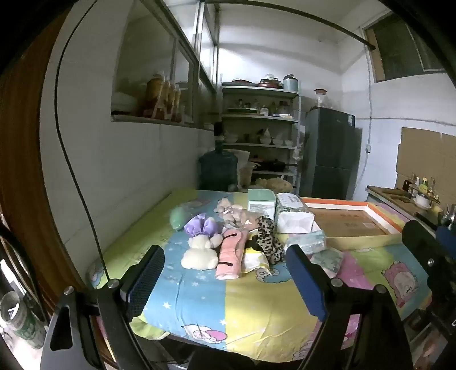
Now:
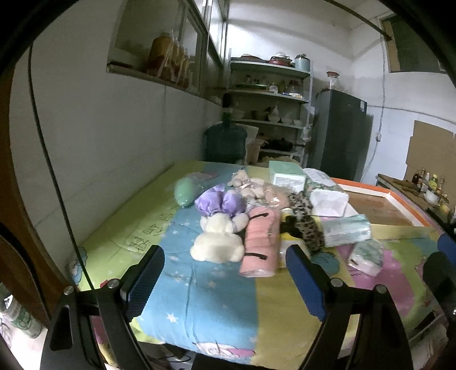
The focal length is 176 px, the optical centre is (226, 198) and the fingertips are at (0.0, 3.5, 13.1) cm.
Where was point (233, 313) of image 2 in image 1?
[209, 302]
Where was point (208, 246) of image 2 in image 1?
[193, 258]
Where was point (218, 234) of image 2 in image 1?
[200, 250]
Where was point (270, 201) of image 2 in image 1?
[244, 223]
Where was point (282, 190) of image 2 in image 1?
[254, 215]
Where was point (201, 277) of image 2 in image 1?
[188, 279]
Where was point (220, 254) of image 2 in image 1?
[201, 264]
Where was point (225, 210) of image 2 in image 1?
[205, 232]
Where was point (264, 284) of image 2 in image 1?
[232, 284]
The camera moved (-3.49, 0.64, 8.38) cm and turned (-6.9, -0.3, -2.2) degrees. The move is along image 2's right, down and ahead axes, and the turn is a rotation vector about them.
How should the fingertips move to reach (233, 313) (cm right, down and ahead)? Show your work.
Same point in image 1: (209, 302)
Lens distortion: noticeable, but triangulation still works here
With the camera's turn undone = (209, 302) rotated by (6.9, 0.3, 2.2) degrees = (208, 274)
Disparity in y = 274 - 313 = -39 px
Pixels from centre = 274 - 198 = 76 px
Depth = (focal length × move down - pixels from centre × move ahead) / disparity = (176 × 0.64 - 76 × 8.38) / (-39) = (112.64 - 636.88) / (-39) = -524.24 / (-39) = 13.4 cm
Right of the camera ≈ 0.7 cm
Down from the camera ≈ 10.4 cm
Offset = (right, down, depth) - fingertips = (0.7, 10.4, 13.4) - (0.0, 3.5, 13.1) = (0.7, 6.9, 0.3) cm
Would the fingertips close on that exact spot? no
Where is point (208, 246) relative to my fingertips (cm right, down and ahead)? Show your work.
Same point in image 1: (193, 258)
Lens distortion: too large to triangulate
Depth ≈ 19.4 cm
Right of the camera ≈ -2.0 cm
Down from the camera ≈ 5.5 cm
Offset = (right, down, depth) - fingertips = (-2.0, 5.5, 19.4) - (0.0, 3.5, 13.1) = (-2.0, 2.0, 6.3) cm
Would the fingertips close on that exact spot? no
